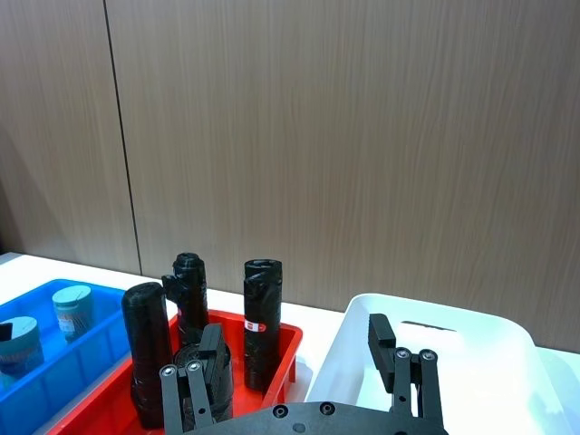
What depth would a depth sensor at the camera report for the spot at (473,43)?
[A] 1.33 m [B] 0.78 m [C] 0.27 m [D] 0.46 m
-> [D] 0.46 m
Tell me which of the spot at (445,181) and the white box at (453,337) is more distant from the lens.
[A] the white box at (453,337) [B] the spot at (445,181)
-> [B] the spot at (445,181)
Guess how far the spot at (270,253) is from the lens.
[A] 1.06 m [B] 0.64 m
-> [B] 0.64 m
